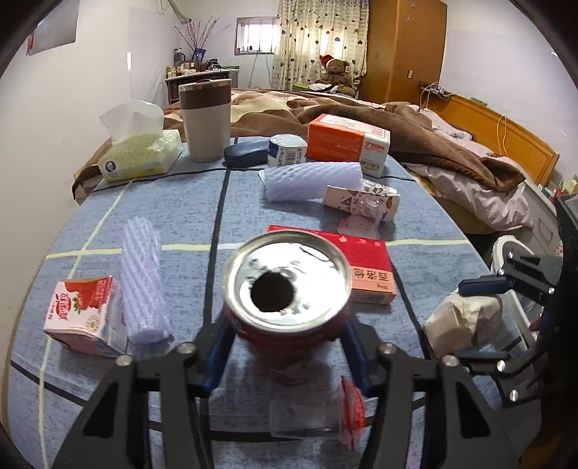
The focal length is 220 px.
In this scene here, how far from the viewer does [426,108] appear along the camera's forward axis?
1.38 m

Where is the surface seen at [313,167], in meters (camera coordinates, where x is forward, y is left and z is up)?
(0.226, -0.029, 0.087)

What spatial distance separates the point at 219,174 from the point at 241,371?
0.839ft

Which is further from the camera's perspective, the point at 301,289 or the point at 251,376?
the point at 251,376

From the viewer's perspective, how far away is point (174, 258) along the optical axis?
7.20 inches

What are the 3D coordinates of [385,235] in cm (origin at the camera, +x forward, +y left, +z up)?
(22.2, -10.6, 1.5)

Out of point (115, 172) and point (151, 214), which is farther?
point (115, 172)

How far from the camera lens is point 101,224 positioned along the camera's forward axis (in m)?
0.21

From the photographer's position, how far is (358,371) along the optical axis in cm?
7.3

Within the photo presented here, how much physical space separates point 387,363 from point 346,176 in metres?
0.19

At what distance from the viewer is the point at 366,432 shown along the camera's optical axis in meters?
0.10

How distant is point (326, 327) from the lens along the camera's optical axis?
3.03 inches

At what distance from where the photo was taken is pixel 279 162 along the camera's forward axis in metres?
0.25

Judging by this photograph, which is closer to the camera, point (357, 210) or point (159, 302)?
point (159, 302)

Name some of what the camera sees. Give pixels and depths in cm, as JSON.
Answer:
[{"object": "red-lidded plastic cup", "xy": [318, 411], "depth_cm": 10.8}, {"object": "red can", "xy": [289, 289], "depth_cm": 8.3}, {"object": "round blue-clothed counter", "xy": [325, 213], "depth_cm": 24.2}]

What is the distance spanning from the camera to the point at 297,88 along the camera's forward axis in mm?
1933

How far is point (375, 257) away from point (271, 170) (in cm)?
14.5

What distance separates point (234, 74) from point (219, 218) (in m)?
2.54
